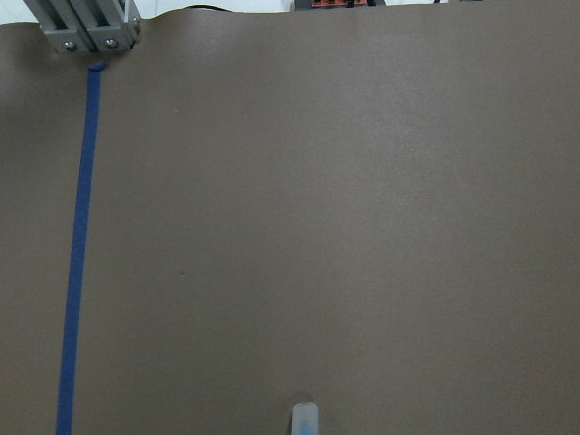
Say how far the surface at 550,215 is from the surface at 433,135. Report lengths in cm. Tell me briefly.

I'd say 9.8 cm.

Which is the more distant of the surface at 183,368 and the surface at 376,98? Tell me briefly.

The surface at 376,98 lies farther out.

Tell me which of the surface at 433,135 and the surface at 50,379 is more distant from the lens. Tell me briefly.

The surface at 433,135 is more distant.

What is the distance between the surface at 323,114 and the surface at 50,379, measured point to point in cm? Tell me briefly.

Roughly 26.3 cm.

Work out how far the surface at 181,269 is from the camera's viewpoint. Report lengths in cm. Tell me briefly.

It's roughly 31.5 cm from the lens.

